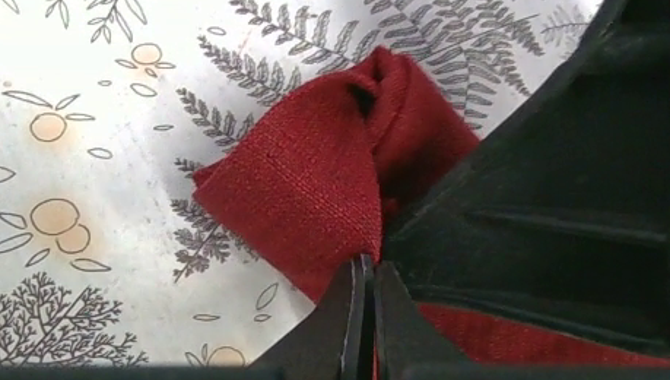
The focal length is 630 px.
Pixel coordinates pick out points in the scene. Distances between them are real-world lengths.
1. Estimate the distance that separates point (371,312) and point (613,141).
Estimated: 6.7 cm.
2. Estimate how far from the lens point (559,218) is.
I'd say 13.8 cm.
3. Depth reading at point (371,312)?
Roughly 11.1 cm from the viewpoint.
4. Which is nearer in depth, point (66,157) or point (656,298)?
Looks like point (656,298).
5. Check if point (613,141) is closer to camera than point (482,78). Reply YES or NO.
YES
